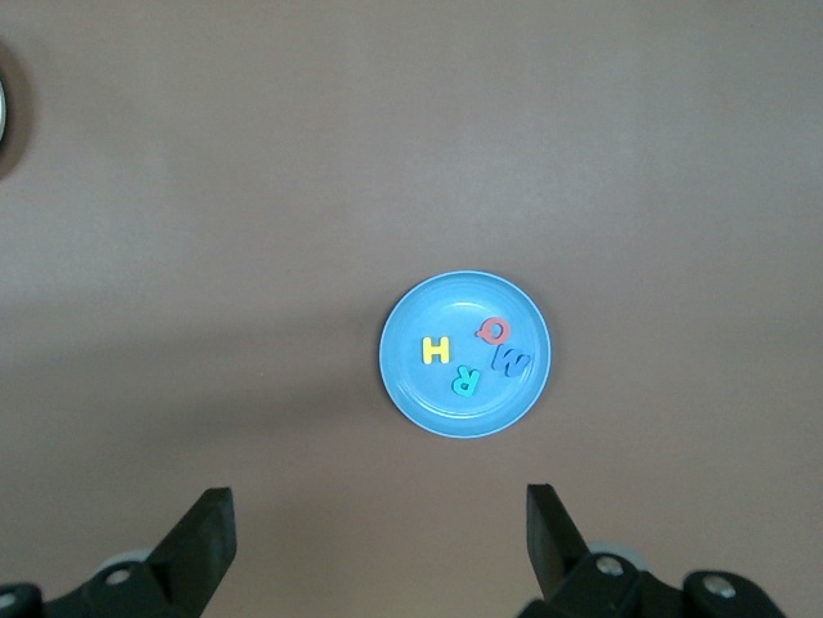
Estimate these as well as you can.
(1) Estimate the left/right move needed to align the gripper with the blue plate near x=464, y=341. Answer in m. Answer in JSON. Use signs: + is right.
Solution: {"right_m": 0.07}
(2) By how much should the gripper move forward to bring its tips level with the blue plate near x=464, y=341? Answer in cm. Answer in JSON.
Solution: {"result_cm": 43}
